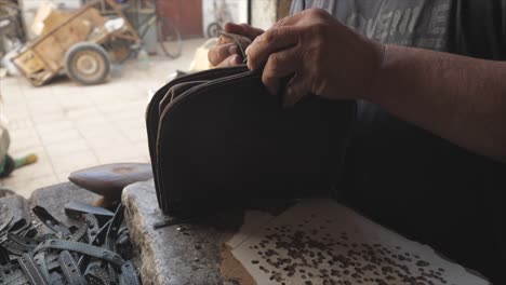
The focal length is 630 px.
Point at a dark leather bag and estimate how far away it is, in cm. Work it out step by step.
Location: (241, 141)
Edges: (148, 141), (347, 141)
Size in pixels = 347 - 148 = 199 px
Actual size ≈ 28.0 cm
Depth = focal length * actual size / size in pixels = 630 * 28.0 / 199 = 88.6 cm
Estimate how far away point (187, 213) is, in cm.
90.7
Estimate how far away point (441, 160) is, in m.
0.899
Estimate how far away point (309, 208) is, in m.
0.955
